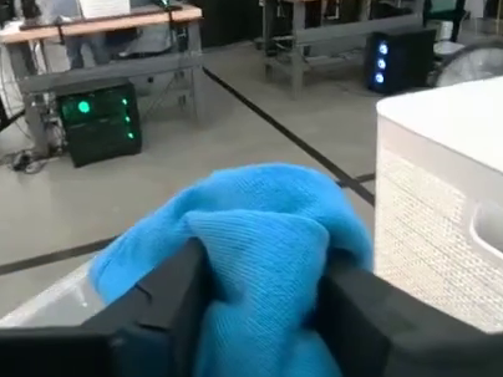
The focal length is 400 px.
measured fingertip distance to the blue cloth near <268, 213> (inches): 1.1
